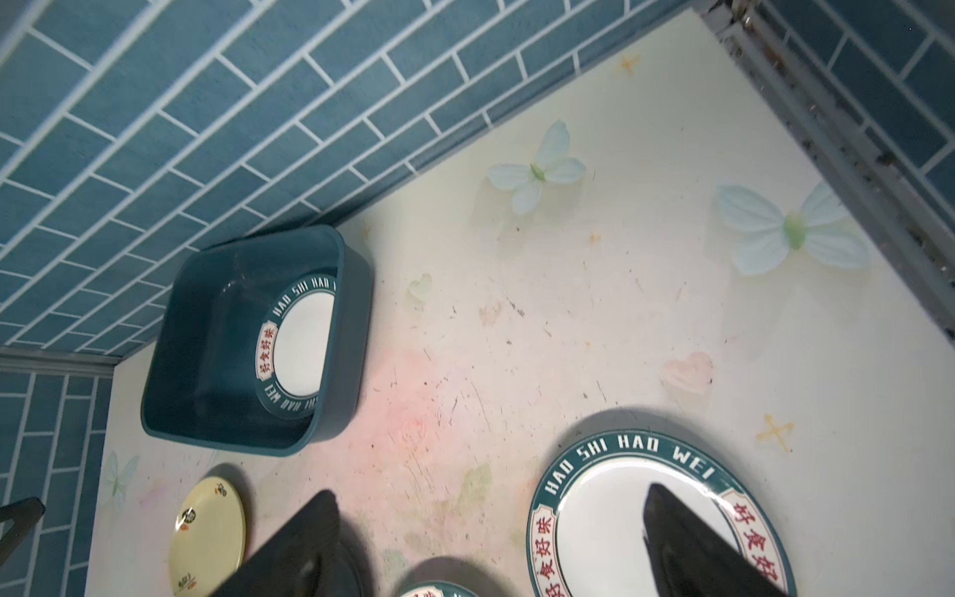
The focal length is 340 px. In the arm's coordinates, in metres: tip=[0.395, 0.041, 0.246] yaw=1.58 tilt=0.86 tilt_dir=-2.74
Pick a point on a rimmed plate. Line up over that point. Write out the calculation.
Rimmed plate: pixel (588, 558)
Where the gripper would land: (588, 451)
Offset right in the image: about -0.009 m
Offset up in the image: about -0.080 m
Image right, in the arm's axes = (cos(yaw), sin(yaw)) = (cos(1.58), sin(1.58)) = (-0.009, 1.000)
Image up, in the arm's axes = (-sin(yaw), cos(yaw)) = (-1.000, -0.009)
Move = offset right * image right + offset up * image up = -0.009 * (-0.009, 1.000) + (-0.080) * (-1.000, -0.009) = (0.080, -0.008) m
Target = tip + move = (0.395, 0.041) + (0.080, -0.008) = (0.475, 0.033) m
Length of the move = sqrt(0.080^2 + (-0.008)^2) = 0.080 m
Lined up before moving (within 0.02 m)? 0.080 >= 0.02, so no
